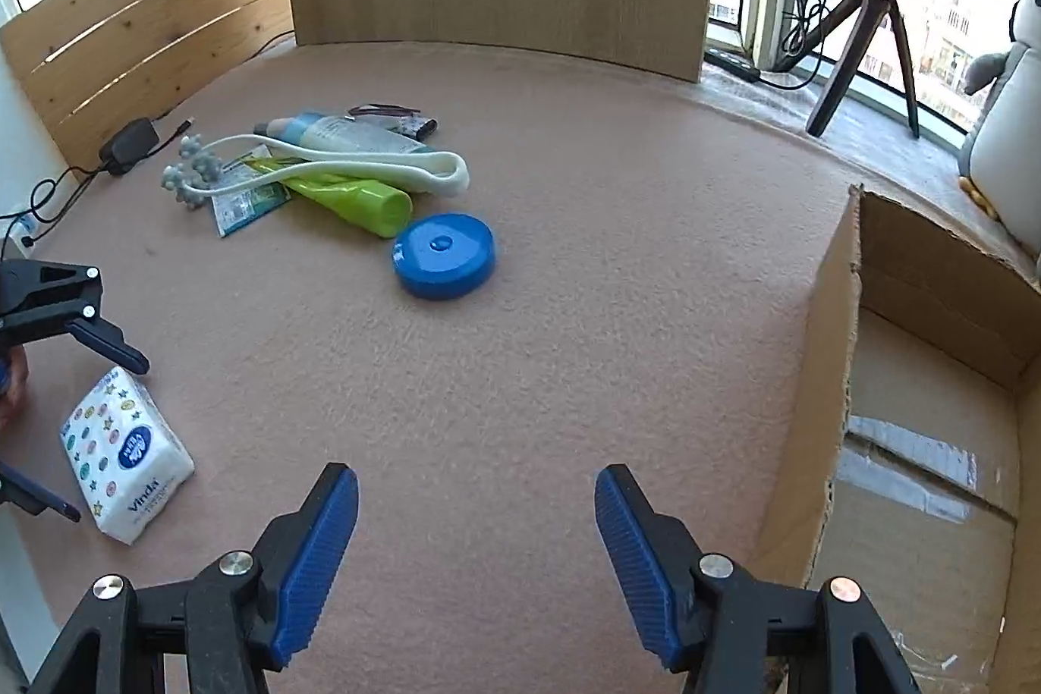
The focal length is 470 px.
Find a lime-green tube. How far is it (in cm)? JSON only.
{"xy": [372, 206], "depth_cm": 24.0}
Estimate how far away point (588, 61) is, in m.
0.379
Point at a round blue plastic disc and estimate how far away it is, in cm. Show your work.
Location: (444, 258)
Edge pixels: (393, 256), (495, 256)
Size in the image = 495 - 393 = 102 px
Physical size: about 5.1 cm
Distance = focal length * physical size / size in the image = 470 * 5.1 / 102 = 23.5 cm
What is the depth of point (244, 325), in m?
0.236
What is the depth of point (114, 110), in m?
0.429
